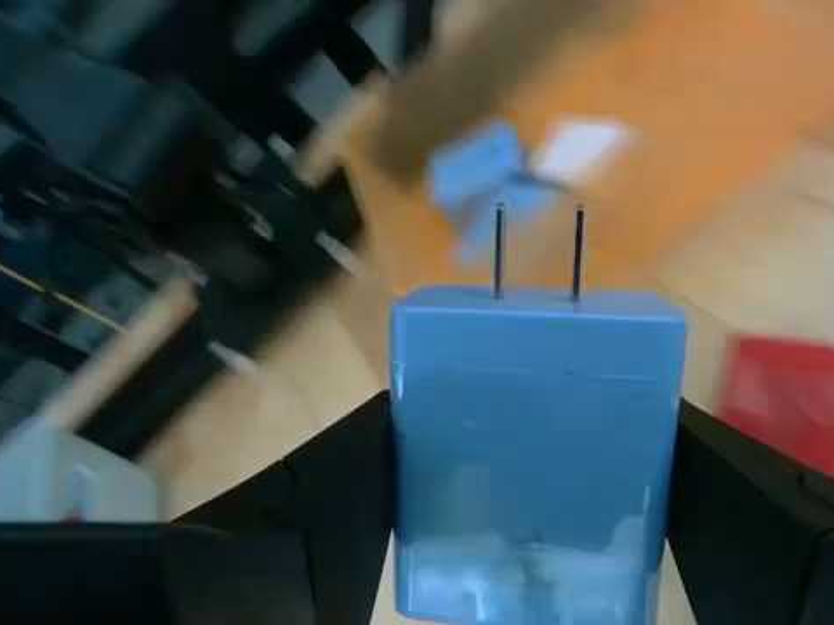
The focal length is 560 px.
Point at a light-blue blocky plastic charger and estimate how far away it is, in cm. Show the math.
Pixel: (537, 370)
Opposite edges: (393, 416), (676, 416)
Span in the image = 676 - 393 = 283 px
True span: about 4.3 cm
Depth = focal length * true span / span in the image = 560 * 4.3 / 283 = 8.5 cm
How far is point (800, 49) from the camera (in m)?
0.230
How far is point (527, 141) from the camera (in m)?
0.368
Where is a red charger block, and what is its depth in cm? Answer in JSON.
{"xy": [803, 389], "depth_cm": 18.2}
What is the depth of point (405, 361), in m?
0.087
